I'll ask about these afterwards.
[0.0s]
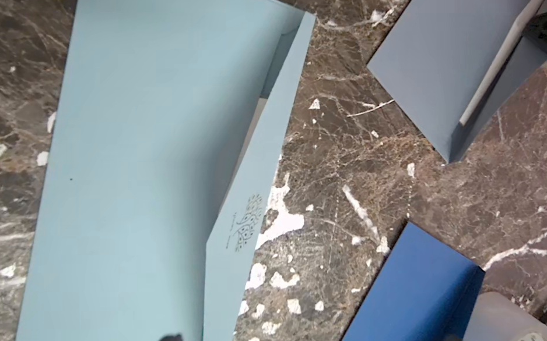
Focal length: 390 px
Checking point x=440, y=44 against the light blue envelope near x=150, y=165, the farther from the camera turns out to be point x=440, y=44.
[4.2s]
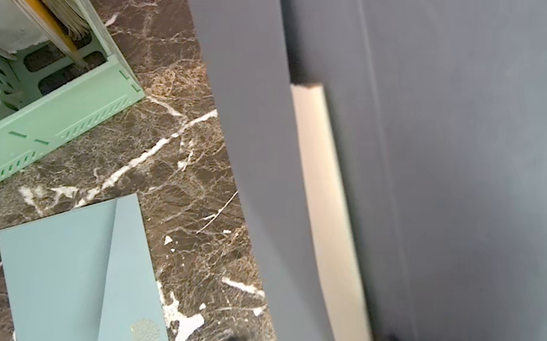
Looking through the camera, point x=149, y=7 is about 369 mm away.
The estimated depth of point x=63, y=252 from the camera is 350 mm.
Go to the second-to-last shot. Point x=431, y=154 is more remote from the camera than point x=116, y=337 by 56 mm.
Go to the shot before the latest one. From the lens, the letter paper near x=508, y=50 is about 277 mm away.
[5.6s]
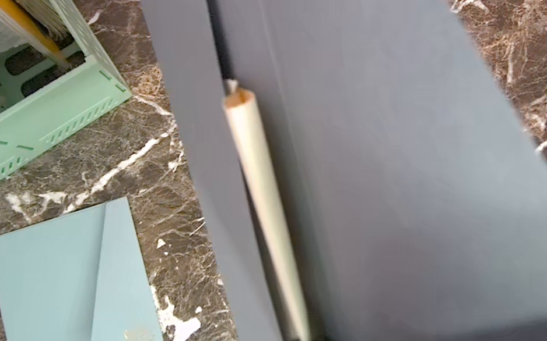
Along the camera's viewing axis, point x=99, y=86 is 296 mm out.
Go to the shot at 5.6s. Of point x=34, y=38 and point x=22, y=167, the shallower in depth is point x=34, y=38.
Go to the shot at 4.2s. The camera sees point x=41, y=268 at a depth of 348 mm.
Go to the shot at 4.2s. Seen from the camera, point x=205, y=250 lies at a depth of 362 mm.
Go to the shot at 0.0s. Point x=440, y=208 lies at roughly 299 mm from the camera.
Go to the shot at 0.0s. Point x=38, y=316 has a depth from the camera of 203 mm.
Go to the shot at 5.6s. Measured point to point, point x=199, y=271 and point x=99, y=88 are 162 mm apart.
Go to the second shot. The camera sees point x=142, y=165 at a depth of 361 mm.
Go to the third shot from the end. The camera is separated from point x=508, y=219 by 343 mm.
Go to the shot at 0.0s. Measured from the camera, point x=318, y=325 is 282 mm away.
